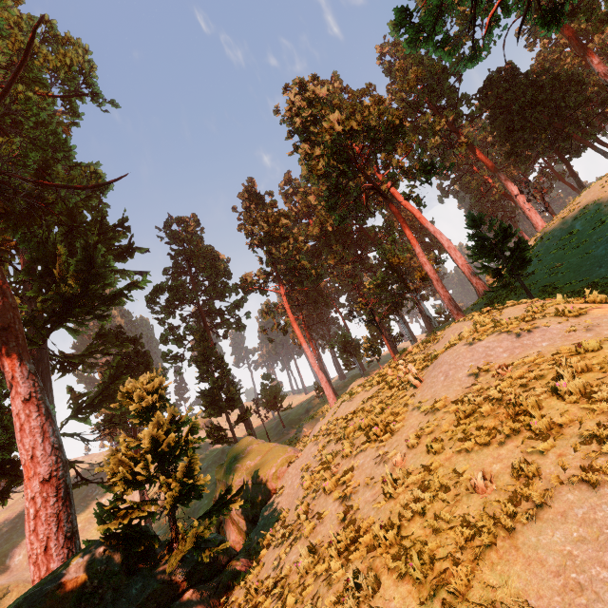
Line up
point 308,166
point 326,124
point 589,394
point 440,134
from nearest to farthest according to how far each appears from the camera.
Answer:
point 589,394, point 326,124, point 308,166, point 440,134

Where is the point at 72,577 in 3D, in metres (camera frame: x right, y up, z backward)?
(-6.85, -8.09, -9.01)

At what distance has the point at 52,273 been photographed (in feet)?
90.2

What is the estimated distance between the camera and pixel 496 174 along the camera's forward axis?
3869 cm

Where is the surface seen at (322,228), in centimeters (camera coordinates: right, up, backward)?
(281, 1144, -4606)

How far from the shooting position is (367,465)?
831 cm

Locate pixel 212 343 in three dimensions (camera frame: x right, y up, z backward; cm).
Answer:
(-1153, -496, -3822)

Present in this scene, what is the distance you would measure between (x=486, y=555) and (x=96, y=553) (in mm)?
11364

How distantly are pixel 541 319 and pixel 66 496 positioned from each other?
1892 centimetres

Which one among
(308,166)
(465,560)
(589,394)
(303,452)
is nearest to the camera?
(465,560)

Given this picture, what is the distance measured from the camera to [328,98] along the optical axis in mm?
37562

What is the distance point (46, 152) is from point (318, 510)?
3311 cm

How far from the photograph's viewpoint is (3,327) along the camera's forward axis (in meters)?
14.1

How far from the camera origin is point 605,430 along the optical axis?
4.61 m

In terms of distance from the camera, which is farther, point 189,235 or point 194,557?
point 189,235

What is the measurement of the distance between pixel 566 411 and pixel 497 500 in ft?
6.92

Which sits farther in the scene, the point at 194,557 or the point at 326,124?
the point at 326,124

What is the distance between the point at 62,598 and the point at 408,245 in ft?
112

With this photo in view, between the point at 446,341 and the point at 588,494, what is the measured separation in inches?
411

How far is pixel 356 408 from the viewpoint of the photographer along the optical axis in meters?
14.9

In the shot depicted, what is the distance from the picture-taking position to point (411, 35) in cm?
1091

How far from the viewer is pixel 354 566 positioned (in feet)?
18.2

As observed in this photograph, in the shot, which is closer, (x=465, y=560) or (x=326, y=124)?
(x=465, y=560)
